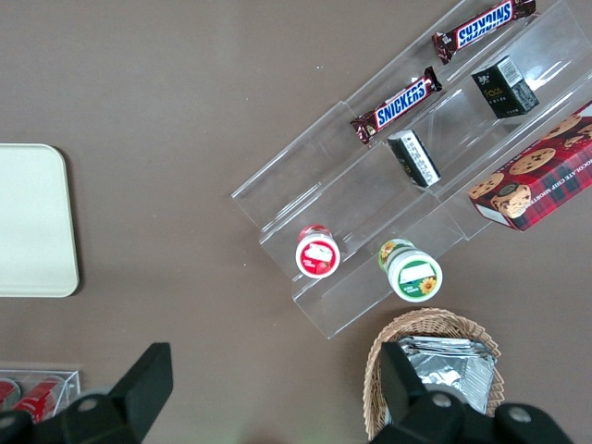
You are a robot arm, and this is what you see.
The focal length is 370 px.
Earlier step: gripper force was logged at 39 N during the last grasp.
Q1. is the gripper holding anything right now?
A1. No, there's nothing held between the black jaws.

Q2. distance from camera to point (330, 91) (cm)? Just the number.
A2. 55.5

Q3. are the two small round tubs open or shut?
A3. shut, lids on

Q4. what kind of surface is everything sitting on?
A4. plain grey-brown tabletop

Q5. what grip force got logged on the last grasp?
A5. 39 N

